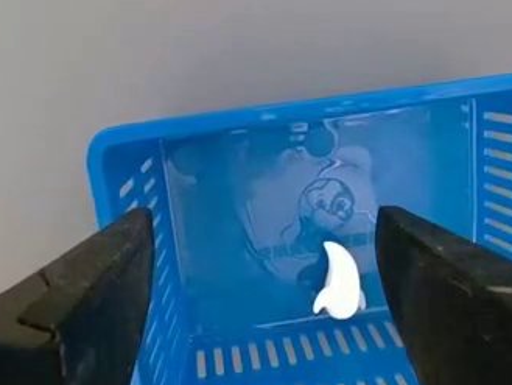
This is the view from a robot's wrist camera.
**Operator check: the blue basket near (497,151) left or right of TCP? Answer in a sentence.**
With the gripper as reference, the blue basket near (497,151) sits to the right.

